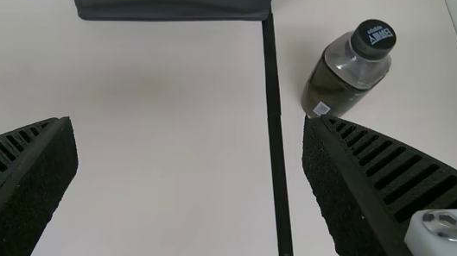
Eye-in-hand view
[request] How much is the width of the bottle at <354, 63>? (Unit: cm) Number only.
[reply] 6.5
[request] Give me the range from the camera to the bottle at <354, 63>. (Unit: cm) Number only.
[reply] 35.0
